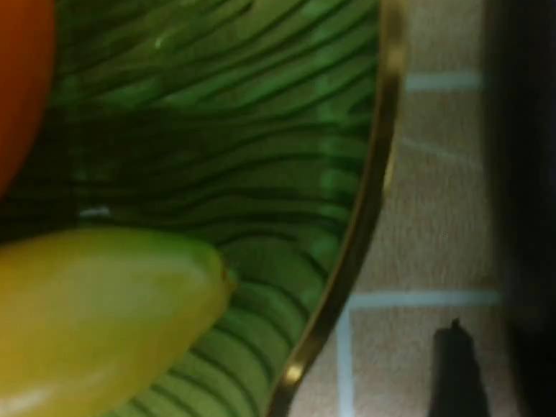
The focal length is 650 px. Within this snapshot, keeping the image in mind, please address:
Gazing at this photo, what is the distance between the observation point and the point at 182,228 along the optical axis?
0.123 m

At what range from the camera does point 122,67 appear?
12.4 centimetres

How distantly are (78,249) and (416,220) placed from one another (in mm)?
63

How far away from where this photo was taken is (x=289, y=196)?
0.118 meters

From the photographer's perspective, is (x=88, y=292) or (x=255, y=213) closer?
(x=88, y=292)

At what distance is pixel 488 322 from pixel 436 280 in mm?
13

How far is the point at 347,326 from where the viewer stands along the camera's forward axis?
13.0 centimetres

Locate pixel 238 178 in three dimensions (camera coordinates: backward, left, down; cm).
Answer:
(-12.0, 0.7, -0.5)

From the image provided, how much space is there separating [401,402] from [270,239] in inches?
1.76

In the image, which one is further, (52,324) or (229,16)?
(229,16)

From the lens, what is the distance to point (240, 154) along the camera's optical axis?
0.392 ft

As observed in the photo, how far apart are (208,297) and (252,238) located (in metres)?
0.021

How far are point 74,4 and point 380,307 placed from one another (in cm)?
8.0

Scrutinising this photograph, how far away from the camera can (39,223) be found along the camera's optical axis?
0.126 meters

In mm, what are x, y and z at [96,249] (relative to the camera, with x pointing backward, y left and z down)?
(-97, 26, 6)

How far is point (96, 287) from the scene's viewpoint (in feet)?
0.301

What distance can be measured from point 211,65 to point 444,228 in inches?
2.10

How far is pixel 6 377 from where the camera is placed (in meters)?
0.086

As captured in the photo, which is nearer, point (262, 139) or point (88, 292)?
point (88, 292)

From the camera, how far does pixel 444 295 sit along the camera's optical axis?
0.414 feet

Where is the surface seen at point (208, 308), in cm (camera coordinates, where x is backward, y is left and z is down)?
(-10.1, 1.1, 1.5)
